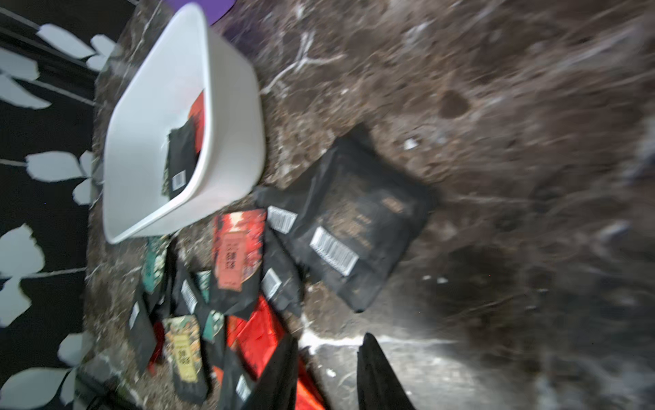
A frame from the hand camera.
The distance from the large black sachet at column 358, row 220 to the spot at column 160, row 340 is 31.7 cm.
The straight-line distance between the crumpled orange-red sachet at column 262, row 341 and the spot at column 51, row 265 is 68.6 cm.
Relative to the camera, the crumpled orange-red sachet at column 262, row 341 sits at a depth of 18.5 cm.
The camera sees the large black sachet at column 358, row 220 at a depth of 15.4 cm.
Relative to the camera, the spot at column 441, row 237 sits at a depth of 13.1 cm.
